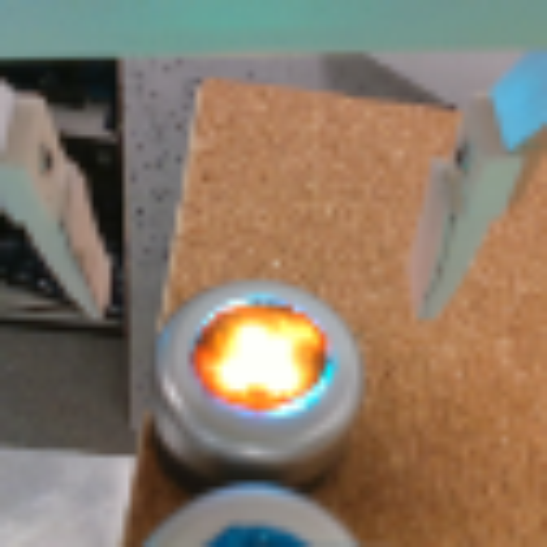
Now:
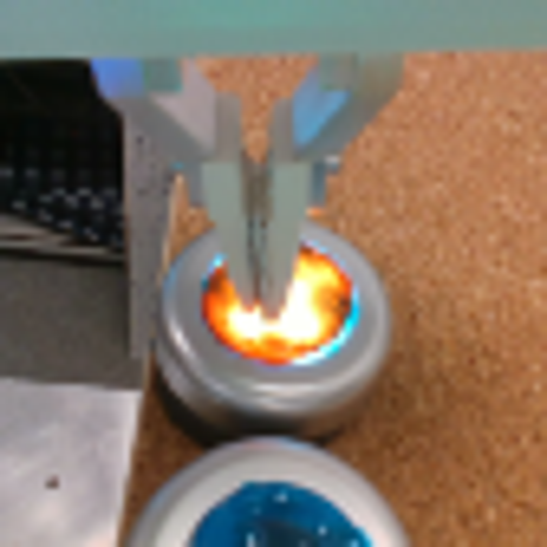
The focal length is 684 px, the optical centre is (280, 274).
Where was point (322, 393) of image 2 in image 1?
[300, 442]
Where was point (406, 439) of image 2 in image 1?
[383, 490]
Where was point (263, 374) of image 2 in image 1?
[247, 425]
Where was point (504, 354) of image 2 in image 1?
[473, 409]
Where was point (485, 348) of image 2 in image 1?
[455, 403]
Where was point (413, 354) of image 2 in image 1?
[389, 409]
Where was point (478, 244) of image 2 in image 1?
[450, 307]
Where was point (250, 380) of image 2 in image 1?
[236, 430]
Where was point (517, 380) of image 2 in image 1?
[486, 433]
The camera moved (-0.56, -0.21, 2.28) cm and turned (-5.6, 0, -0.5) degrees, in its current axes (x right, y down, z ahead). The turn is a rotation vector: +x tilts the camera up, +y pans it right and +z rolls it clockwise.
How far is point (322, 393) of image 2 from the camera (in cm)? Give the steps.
Same point in image 1: (300, 442)
Lens distortion: small
Without the rotation = (300, 442) rotated by (5.6, 0, 0.5) degrees = (298, 373)
Shift in x = 298 - 322 = -24 px
Pixels from centre = 298 - 280 = 18 px
Depth = (focal length × move right - pixels from centre × move ahead) / shift = (684 × (-0.56) - 18 × 2.28) / (-24) = (-383.04 - 41.04) / (-24) = -424.08 / (-24) = 17.7 cm
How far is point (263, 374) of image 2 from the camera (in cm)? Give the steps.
Same point in image 1: (247, 425)
Lens distortion: small
Without the rotation = (247, 425) rotated by (5.6, 0, 0.5) degrees = (247, 356)
Shift in y = 356 - 374 = -18 px
Pixels from centre = 356 - 274 = 82 px
Depth = (focal length × move down - pixels from centre × move ahead) / shift = (684 × (-0.21) - 82 × 2.28) / (-18) = (-143.64 - 186.96) / (-18) = -330.6 / (-18) = 18.4 cm
